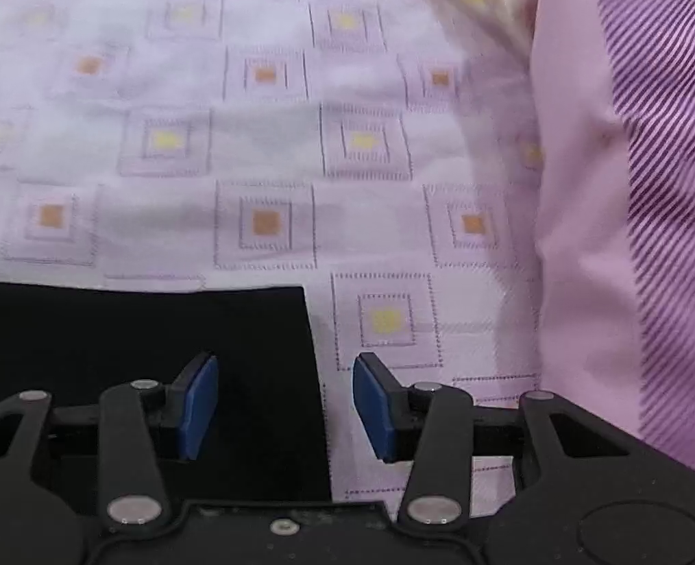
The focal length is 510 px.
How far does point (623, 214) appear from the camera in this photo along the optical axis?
0.534 feet

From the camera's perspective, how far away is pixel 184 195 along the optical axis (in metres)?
0.20

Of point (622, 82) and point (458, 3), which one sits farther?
point (458, 3)

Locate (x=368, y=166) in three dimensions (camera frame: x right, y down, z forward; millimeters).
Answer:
(10, -51, 223)

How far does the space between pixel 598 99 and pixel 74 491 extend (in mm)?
234

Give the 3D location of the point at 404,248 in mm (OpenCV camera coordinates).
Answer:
(24, -14, 212)

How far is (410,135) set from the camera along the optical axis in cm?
23.4

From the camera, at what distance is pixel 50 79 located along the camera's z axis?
0.21 metres

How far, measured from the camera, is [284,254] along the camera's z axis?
0.20m

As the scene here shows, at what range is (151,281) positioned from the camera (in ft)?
0.63

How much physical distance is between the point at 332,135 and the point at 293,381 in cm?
11.2

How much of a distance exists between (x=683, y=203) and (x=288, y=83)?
183 millimetres

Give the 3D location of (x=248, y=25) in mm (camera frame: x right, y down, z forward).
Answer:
(-50, -136, 243)

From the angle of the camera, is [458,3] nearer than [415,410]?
No

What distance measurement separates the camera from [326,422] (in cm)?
18.1

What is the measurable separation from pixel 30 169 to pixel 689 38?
303 mm

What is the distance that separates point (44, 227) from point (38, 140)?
46 millimetres

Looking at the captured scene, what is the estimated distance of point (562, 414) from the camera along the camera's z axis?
8.8 centimetres

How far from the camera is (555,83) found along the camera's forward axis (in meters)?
0.20

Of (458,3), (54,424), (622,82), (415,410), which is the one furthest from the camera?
(458,3)

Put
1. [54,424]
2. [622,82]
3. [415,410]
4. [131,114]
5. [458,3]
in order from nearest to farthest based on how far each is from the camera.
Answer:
[54,424], [415,410], [622,82], [131,114], [458,3]

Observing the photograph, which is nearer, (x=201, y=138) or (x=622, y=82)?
(x=622, y=82)

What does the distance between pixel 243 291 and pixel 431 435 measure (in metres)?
0.12
